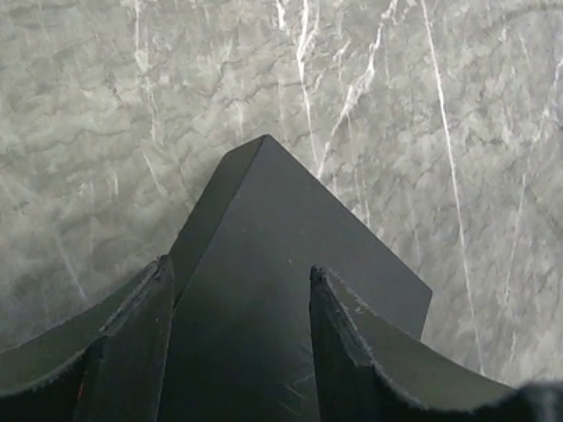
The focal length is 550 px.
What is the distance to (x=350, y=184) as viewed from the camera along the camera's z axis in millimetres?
244

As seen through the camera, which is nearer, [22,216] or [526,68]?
[22,216]

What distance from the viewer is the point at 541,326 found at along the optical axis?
0.331 meters

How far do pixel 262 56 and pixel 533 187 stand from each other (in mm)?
225

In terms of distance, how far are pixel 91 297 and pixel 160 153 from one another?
0.054 m

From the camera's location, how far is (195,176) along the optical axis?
0.627 feet

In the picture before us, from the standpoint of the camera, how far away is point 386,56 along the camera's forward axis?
28.1cm

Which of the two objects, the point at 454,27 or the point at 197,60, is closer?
the point at 197,60

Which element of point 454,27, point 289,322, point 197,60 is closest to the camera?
point 289,322

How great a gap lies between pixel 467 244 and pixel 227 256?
17.6 centimetres

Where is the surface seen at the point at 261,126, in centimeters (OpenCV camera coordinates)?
(-0.8, -3.4, 21.6)

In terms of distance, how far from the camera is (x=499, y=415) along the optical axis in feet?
0.130

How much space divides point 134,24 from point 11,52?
0.147 ft

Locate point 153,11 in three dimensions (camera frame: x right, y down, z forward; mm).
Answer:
(-46, -71, 193)

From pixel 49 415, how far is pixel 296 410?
0.114m

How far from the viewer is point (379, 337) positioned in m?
0.094

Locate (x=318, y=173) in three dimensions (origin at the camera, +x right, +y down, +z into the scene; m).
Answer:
(0.015, -0.016, 0.232)

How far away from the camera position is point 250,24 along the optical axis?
0.223m

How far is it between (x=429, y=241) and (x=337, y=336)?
18.9cm

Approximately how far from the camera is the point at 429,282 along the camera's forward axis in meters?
0.267

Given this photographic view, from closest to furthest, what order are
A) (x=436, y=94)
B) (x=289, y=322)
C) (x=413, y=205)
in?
(x=289, y=322) → (x=413, y=205) → (x=436, y=94)

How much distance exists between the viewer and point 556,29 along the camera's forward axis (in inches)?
17.47

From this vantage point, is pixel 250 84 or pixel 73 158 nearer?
pixel 73 158
